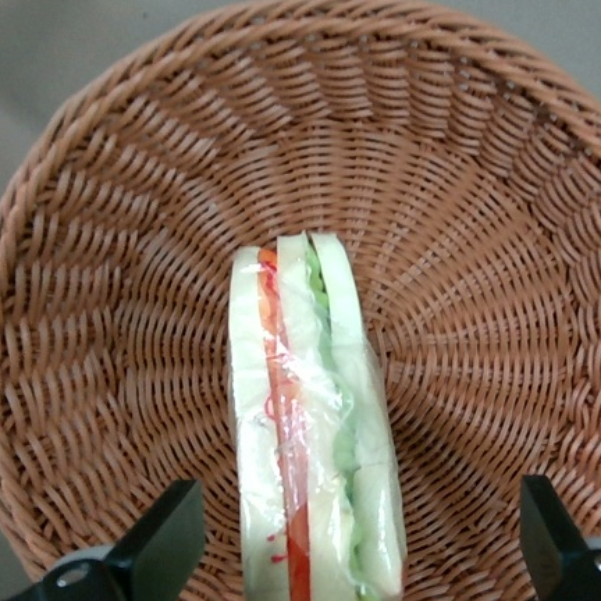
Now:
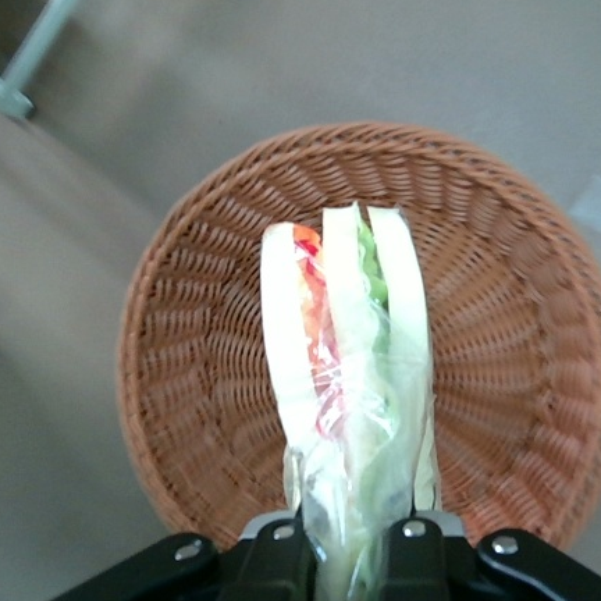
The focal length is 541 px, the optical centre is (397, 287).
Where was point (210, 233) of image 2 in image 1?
[121, 151]
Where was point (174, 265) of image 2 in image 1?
[63, 193]
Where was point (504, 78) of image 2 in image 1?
out of view
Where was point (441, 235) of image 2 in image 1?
[444, 172]
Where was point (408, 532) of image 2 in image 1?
on the gripper
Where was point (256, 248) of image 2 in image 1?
[189, 184]
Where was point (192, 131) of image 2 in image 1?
[104, 27]
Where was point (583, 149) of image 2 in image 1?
out of view
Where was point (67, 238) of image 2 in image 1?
out of view
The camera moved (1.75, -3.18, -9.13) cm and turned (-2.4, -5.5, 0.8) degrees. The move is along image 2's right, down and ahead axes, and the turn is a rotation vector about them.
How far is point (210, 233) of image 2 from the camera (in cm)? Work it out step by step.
In image 1: (121, 151)
Lens distortion: small
Corrected for the turn = (121, 151) rotated by (2.4, 5.5, -0.8) degrees = (179, 136)
Disparity in y = 136 - 233 = -97 px
Pixels from centre = 136 - 287 = -151 px
Depth = (focal length × move down - pixels from centre × move ahead) / disparity = (541 × (-3.18) - (-151) × (-9.13)) / (-97) = (-1720.38 - 1378.63) / (-97) = -3099.01 / (-97) = 31.9 cm
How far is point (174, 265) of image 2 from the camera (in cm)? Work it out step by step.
In image 1: (63, 193)
Lens distortion: small
Corrected for the turn = (63, 193) rotated by (2.4, 5.5, -0.8) degrees = (127, 179)
Disparity in y = 179 - 265 = -86 px
Pixels from centre = 179 - 287 = -108 px
Depth = (focal length × move down - pixels from centre × move ahead) / disparity = (541 × (-3.18) - (-108) × (-9.13)) / (-86) = (-1720.38 - 986.04) / (-86) = -2706.42 / (-86) = 31.5 cm
